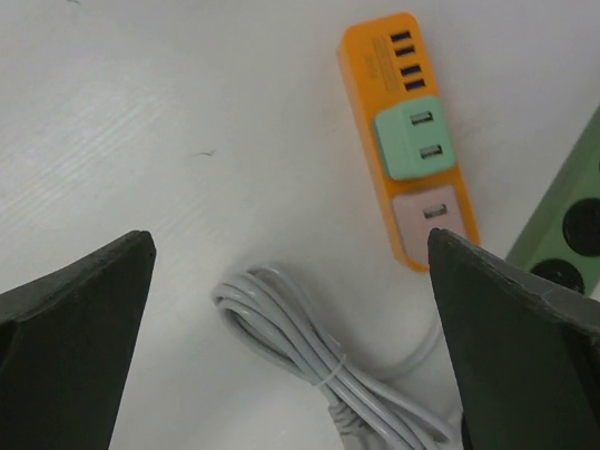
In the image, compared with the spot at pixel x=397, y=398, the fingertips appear higher.
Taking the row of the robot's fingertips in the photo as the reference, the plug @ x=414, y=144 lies above it.
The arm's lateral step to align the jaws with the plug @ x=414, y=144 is 0.065 m right.
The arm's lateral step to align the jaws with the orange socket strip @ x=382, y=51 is 0.057 m right.
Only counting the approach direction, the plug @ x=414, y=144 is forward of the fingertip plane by 0.092 m.
